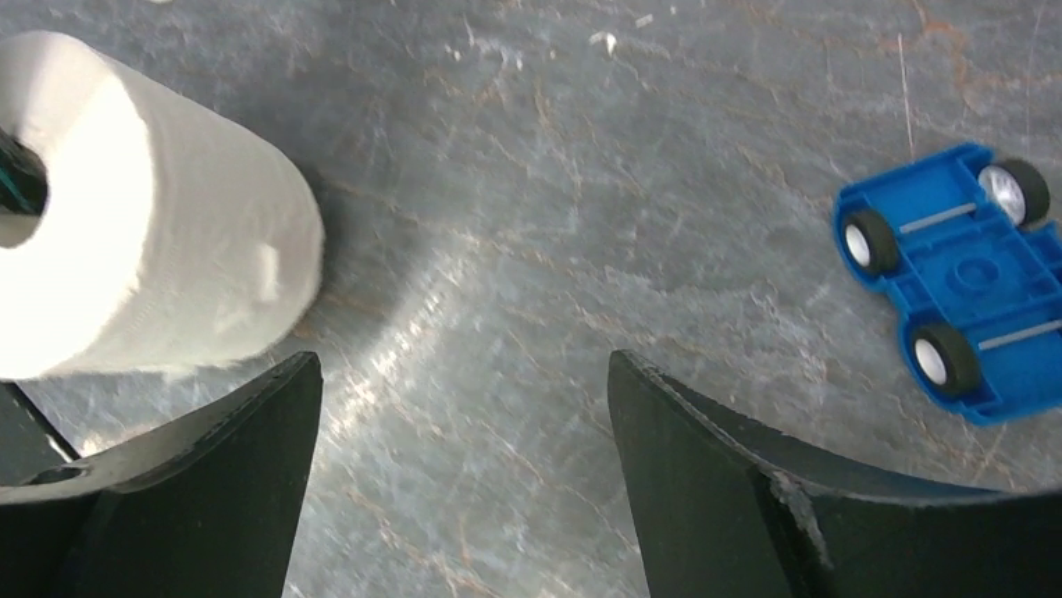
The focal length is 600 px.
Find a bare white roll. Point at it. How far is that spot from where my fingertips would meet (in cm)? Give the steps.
Where the fingertips would meet: pixel (465, 363), depth ≈ 14.9 cm
Bare white roll: pixel (159, 277), depth ≈ 18.6 cm
Forward = object depth − fingertip depth = 18.6 − 14.9 = 3.7 cm
Right of the fingertips ≈ -9.5 cm
Down from the fingertips ≈ -2.2 cm
Total distance = √(forward² + right² + down²) = √(3.7² + (-9.5)² + (-2.2)²) = 10.4 cm
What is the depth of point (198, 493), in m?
0.08
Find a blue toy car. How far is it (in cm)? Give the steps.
Location: (941, 246)
Edge pixels: (922, 160), (1013, 416)
Apparent span = √((1013 − 922)² + (416 − 160)²) = 272 px
Physical span ≈ 9.7 cm
Distance from the camera = focal length × physical span ÷ apparent span = 600 × 9.7 ÷ 272 = 21.4 cm
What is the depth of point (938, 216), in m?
0.22
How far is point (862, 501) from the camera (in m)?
0.06
